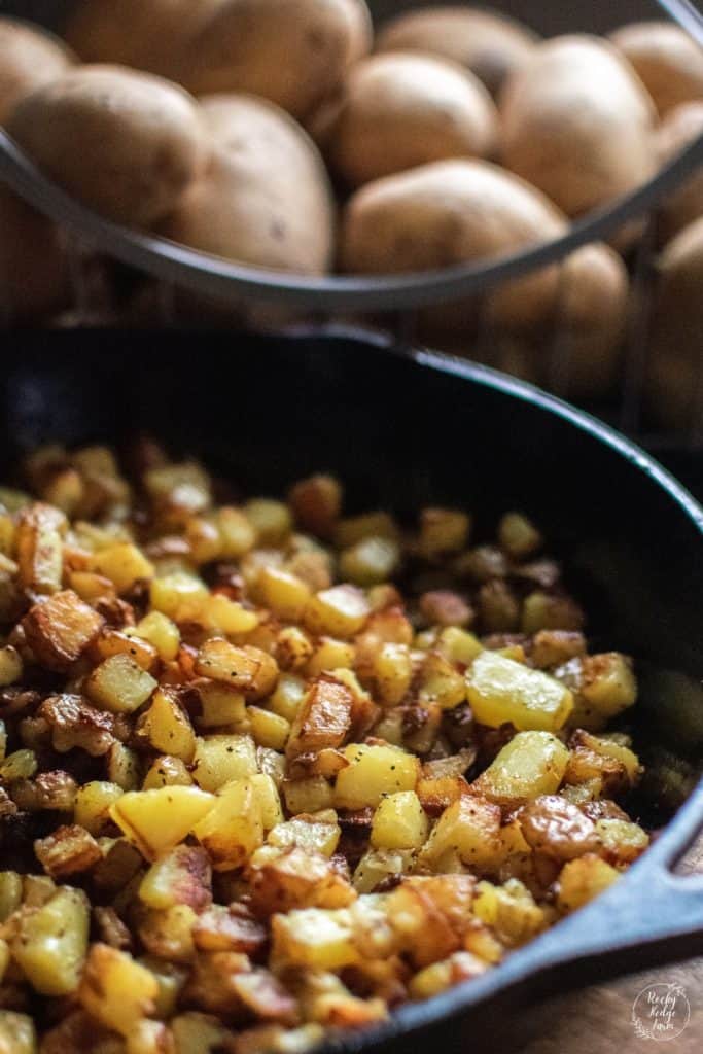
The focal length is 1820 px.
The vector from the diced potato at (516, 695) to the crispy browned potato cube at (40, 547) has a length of 130 mm.
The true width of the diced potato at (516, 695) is 17 mm.
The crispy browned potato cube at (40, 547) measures 12 mm across.
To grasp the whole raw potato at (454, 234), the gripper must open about 57 mm.
